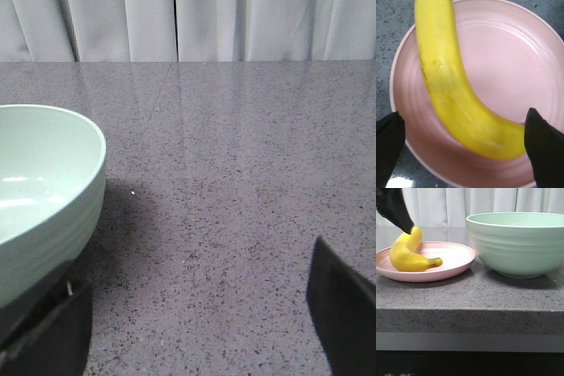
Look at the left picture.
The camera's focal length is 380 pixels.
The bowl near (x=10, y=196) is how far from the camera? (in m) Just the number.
0.368

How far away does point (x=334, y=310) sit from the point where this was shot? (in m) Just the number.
0.096

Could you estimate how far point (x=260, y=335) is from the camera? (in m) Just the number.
0.263

